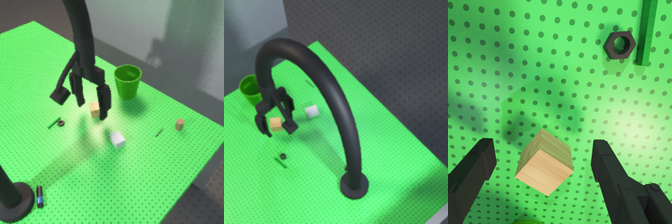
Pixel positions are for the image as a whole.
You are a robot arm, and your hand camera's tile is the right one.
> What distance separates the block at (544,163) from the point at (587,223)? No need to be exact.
5 inches.
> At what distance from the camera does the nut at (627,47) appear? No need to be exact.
5 inches.
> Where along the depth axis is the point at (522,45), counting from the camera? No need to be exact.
5 inches.
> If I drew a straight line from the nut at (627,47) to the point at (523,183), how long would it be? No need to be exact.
7 inches.
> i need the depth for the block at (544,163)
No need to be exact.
5 inches.
